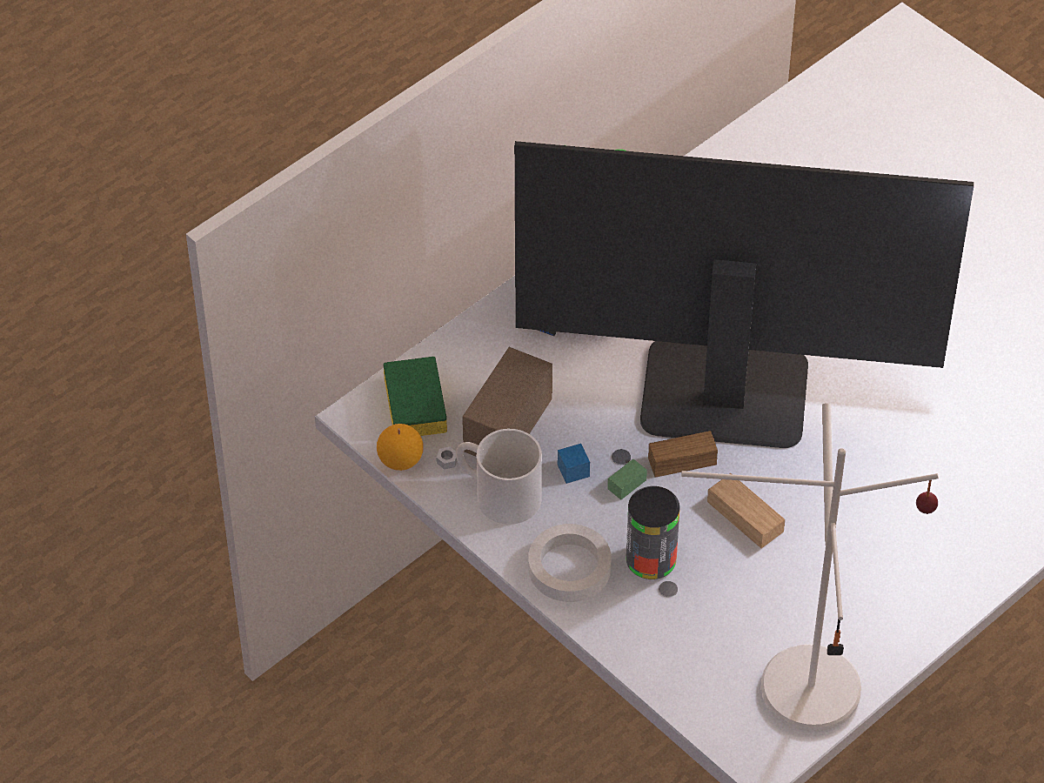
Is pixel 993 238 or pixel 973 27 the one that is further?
pixel 973 27

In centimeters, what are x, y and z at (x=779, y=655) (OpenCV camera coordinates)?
(32.8, 33.5, 380.1)

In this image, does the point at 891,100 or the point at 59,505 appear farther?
the point at 59,505

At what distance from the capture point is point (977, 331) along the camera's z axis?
4157 millimetres

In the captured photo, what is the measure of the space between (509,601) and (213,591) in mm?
491

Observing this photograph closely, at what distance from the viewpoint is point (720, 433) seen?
4032 mm

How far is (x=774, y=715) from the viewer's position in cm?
375.5

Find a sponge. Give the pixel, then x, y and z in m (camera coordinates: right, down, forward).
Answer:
(416, 395), at (-0.143, 0.005, 4.046)

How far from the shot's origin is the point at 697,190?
12.387ft

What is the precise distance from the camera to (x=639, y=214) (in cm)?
382.3

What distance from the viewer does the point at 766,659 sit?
3.81 m

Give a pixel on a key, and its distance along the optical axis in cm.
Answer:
[835, 647], 345.2 cm

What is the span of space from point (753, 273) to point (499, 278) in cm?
86.6

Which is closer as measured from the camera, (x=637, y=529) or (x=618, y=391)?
(x=637, y=529)

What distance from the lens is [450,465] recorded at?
4003 millimetres

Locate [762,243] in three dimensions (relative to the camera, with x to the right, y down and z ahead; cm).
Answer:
(30.8, -19.0, 383.6)

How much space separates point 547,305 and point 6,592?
4.572 ft

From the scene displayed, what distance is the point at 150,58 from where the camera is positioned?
226.27 inches

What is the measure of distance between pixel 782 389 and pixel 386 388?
539 millimetres
